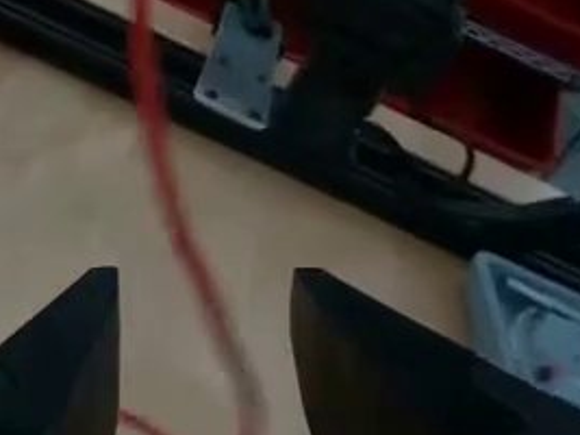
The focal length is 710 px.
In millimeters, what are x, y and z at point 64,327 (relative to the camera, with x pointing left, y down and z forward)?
(26, 13, 79)

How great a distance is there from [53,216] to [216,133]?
0.15 meters

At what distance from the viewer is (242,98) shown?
47.1 centimetres

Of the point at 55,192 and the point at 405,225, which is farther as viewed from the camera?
the point at 405,225

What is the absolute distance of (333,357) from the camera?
0.293ft

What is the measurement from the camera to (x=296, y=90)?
0.46 metres

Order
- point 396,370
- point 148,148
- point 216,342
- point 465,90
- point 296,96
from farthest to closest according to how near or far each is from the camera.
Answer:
point 465,90, point 296,96, point 148,148, point 216,342, point 396,370

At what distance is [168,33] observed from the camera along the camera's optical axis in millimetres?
539

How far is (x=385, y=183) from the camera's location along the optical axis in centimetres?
48.6

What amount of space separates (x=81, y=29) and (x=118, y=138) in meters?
0.10

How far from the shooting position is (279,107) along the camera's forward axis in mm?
478

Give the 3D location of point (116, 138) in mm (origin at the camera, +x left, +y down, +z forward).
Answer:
(104, -47, 409)

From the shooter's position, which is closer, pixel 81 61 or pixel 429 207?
pixel 81 61

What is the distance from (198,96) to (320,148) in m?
0.09

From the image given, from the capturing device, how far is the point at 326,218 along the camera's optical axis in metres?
0.46

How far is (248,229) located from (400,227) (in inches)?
4.93

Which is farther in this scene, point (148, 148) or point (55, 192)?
point (148, 148)

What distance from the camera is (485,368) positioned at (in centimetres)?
7.9

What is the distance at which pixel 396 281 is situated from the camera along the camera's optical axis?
440mm

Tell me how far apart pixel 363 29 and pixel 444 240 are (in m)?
0.15

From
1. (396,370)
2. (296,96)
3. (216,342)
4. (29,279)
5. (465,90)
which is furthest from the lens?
(465,90)

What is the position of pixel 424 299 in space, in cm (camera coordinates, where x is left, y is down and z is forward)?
(-7.6, 4.7, 44.0)
